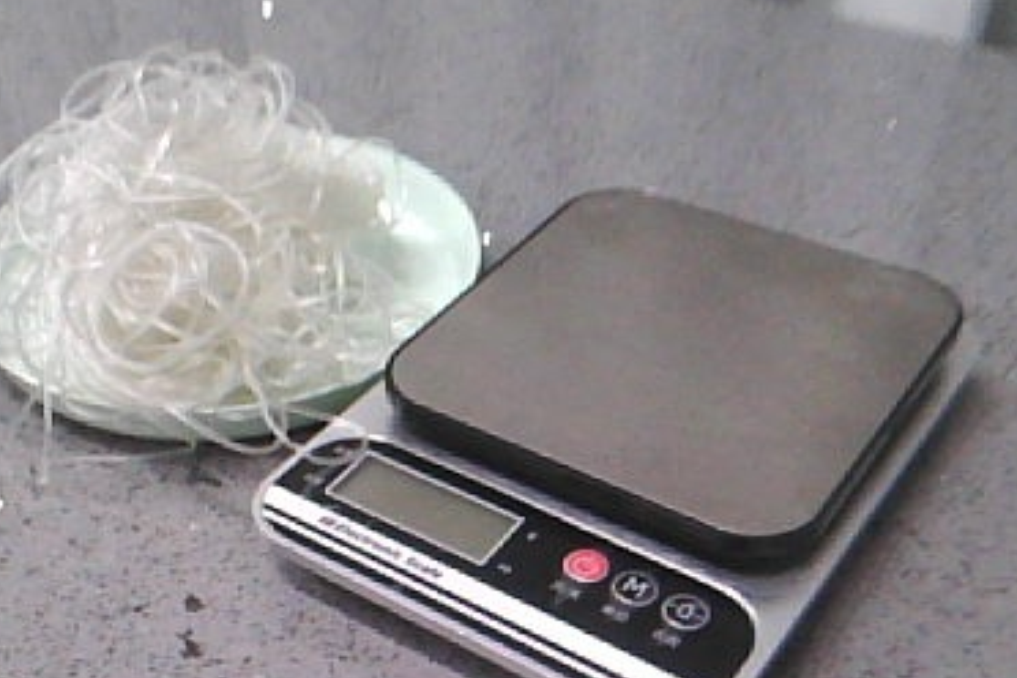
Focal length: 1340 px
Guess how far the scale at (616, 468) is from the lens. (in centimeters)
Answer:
It's roughly 37.7 cm from the lens.
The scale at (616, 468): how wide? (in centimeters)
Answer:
That'd be about 14.7 cm.
